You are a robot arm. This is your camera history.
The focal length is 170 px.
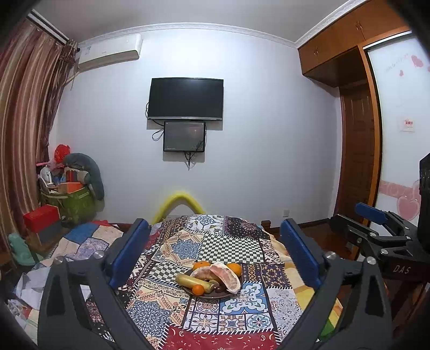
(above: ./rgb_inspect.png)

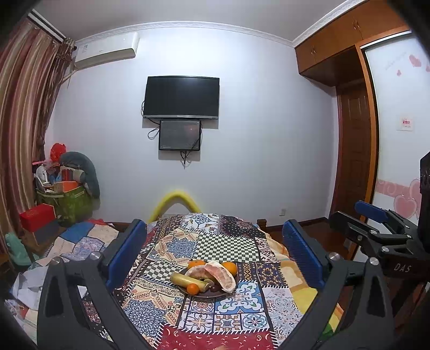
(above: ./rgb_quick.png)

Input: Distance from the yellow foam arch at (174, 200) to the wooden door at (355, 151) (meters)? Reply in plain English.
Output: The straight-line distance between the wooden door at (355, 151) and the yellow foam arch at (174, 200) is 2.26 m.
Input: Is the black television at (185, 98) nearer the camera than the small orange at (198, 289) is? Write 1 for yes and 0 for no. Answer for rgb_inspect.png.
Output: 0
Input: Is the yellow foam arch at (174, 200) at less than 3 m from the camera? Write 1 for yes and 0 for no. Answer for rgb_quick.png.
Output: 1
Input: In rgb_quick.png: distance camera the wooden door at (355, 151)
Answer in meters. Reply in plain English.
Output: From the lens, the wooden door at (355, 151) is about 1.53 m away.
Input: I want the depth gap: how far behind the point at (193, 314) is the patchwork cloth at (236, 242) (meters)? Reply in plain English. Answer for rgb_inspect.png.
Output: The difference in camera distance, the patchwork cloth at (236, 242) minus the point at (193, 314), is 0.41 m.
